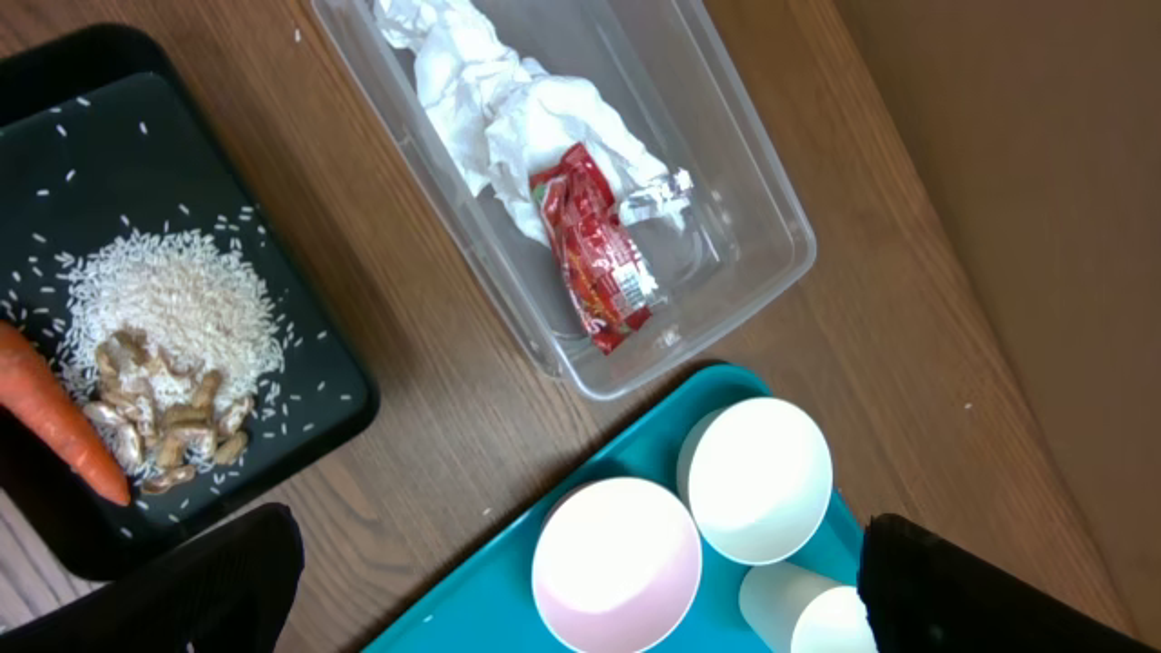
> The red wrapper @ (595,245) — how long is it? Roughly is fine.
125 millimetres
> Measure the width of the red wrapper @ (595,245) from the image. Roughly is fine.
52 millimetres
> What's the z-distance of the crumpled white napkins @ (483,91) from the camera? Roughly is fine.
373 millimetres
